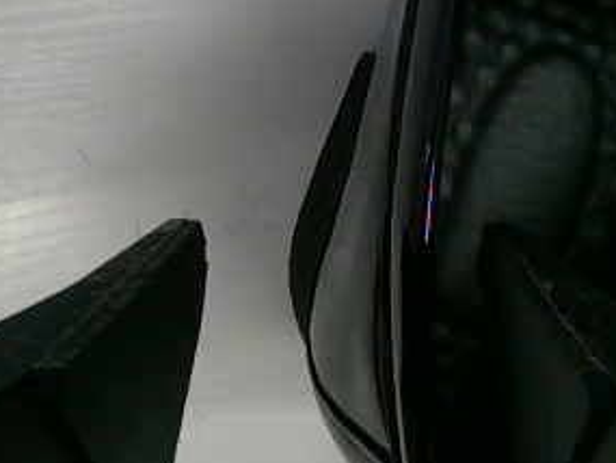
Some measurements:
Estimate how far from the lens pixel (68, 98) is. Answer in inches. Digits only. 8.1
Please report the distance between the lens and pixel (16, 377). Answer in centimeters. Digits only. 8.4
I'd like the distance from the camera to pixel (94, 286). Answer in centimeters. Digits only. 11.3
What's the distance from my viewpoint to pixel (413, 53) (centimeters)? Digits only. 13.0
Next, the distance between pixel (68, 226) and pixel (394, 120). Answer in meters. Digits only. 0.112
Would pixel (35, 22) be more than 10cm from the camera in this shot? Yes.
